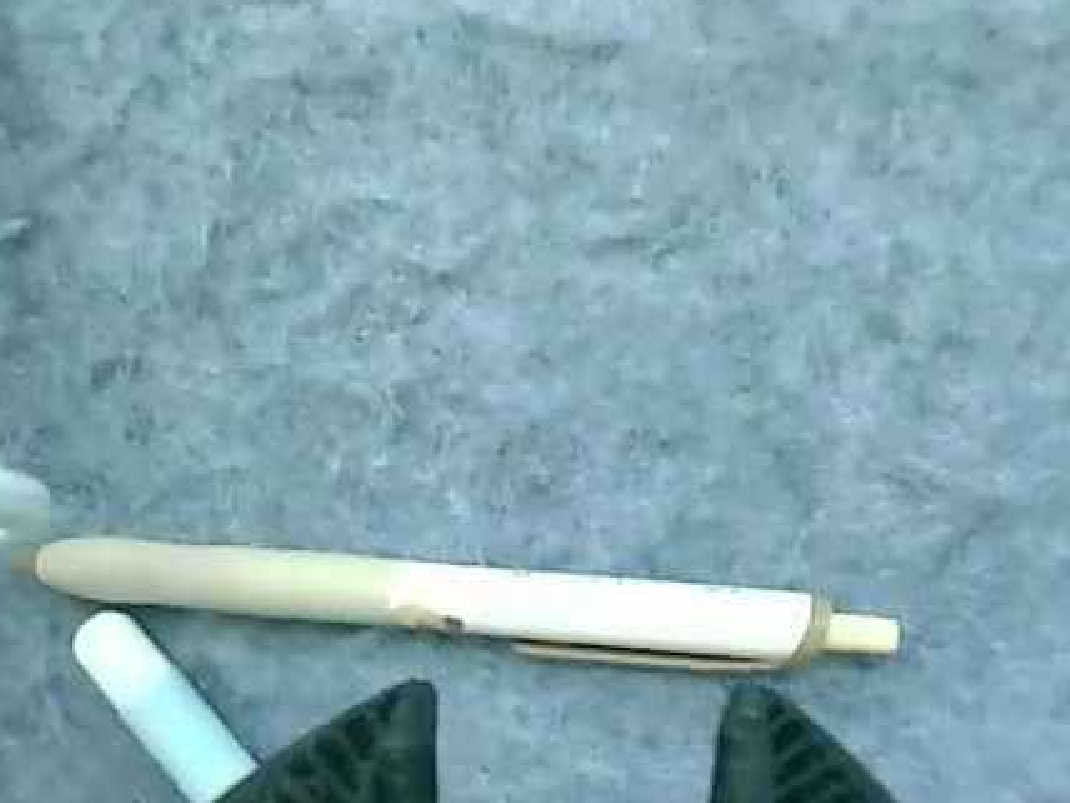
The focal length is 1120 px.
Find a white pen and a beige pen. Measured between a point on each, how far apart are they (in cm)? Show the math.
White pen: at (191, 746), depth ≈ 19.0 cm
Beige pen: at (443, 609), depth ≈ 17.8 cm
Difference across the image ≈ 4.9 cm
Depth difference = 19.0 − 17.8 = 1.2 cm
Distance = √(difference across the image² + depth difference²) = √(4.9² + 1.2²) = 5.0 cm
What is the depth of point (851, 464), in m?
0.170
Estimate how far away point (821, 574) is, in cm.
17.4
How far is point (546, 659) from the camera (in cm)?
18.5
